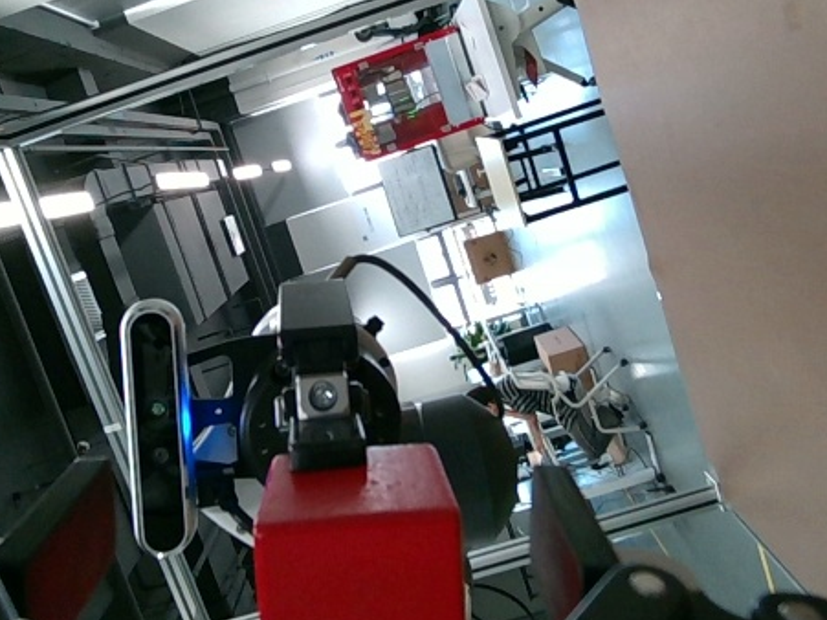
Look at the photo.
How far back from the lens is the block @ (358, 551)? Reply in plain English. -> From where the picture was taken, the block @ (358, 551) is about 155 mm away.
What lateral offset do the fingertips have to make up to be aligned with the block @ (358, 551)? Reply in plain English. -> With respect to the gripper tips, the lateral displacement of the block @ (358, 551) is 7 mm to the right.
